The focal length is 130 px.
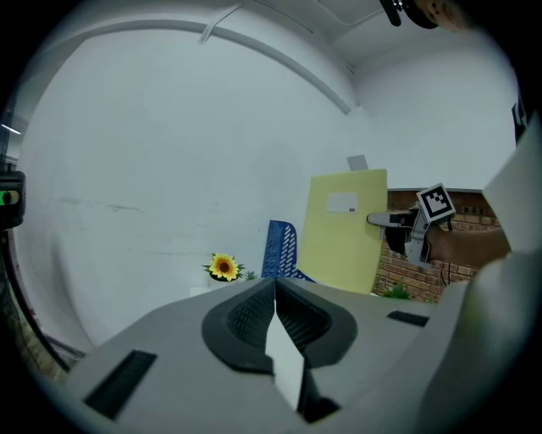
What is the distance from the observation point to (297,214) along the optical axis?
65.8 centimetres

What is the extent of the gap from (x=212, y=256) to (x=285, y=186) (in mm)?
447

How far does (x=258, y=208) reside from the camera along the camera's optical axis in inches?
21.56

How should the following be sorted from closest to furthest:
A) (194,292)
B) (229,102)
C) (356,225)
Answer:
1. (356,225)
2. (194,292)
3. (229,102)

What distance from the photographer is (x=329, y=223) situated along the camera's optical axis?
0.35 m

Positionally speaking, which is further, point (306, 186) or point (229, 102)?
point (306, 186)

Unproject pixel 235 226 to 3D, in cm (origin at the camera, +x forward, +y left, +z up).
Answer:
(50.0, 14.6, -4.7)

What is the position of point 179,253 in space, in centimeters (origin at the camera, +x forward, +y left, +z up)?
(39.2, 33.3, -14.0)

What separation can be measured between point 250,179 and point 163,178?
12.88 inches

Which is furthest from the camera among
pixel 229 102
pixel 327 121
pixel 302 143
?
pixel 327 121

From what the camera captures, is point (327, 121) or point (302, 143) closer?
point (302, 143)

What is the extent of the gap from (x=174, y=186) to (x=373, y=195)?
0.60 metres

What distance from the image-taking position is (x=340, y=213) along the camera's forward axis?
0.33m

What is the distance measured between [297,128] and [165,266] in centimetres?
89.6

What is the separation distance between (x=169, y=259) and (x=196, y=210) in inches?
8.16

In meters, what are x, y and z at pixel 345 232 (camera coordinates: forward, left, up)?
(0.308, -0.196, -0.047)

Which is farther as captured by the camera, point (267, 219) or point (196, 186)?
point (267, 219)

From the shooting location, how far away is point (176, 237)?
389 mm

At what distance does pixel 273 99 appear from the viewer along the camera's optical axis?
0.54 metres

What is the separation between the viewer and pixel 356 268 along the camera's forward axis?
10.63 inches

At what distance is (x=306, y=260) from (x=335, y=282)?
10.7 centimetres

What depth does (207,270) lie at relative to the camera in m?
0.38

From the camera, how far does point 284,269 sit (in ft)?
1.77
